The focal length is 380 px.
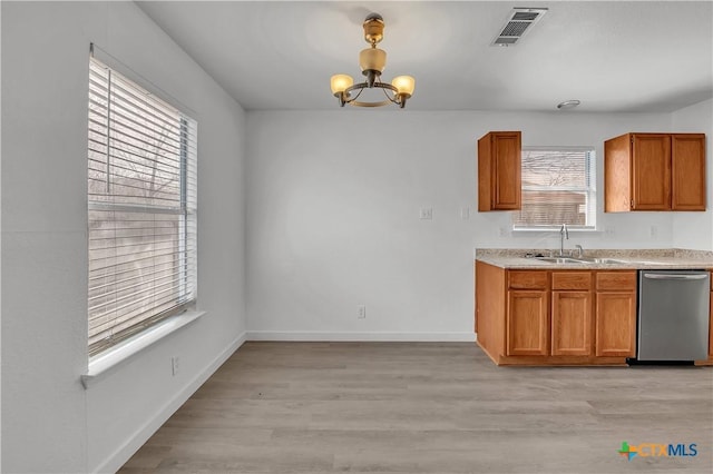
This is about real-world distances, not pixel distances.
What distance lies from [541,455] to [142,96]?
3199mm

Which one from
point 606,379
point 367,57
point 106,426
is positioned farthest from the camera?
point 606,379

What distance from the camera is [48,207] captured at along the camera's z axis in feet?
5.26

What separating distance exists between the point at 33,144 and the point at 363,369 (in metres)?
2.84

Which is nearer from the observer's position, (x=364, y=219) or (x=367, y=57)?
(x=367, y=57)

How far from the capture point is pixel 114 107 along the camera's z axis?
209 centimetres

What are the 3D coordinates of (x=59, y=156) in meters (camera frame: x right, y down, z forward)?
(-1.30, -0.35, 1.66)

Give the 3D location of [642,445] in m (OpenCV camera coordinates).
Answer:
(1.71, 1.25, 2.27)

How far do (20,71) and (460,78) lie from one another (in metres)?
2.95

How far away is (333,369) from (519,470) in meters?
1.78

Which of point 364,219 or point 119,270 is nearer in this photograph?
point 119,270

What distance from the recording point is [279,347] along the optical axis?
4.09 meters

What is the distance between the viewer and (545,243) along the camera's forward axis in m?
4.28

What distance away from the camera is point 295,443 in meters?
2.28

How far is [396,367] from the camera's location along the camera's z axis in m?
3.51

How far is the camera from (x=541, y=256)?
423 cm

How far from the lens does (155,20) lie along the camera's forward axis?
94.2 inches

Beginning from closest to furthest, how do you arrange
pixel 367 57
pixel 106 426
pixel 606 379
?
pixel 106 426 → pixel 367 57 → pixel 606 379

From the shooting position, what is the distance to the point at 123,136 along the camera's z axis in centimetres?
216

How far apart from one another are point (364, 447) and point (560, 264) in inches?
97.4

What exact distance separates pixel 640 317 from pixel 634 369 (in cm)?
49

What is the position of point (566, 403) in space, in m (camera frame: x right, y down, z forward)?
(1.56, 1.23, 2.81)

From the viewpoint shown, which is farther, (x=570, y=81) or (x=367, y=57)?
(x=570, y=81)
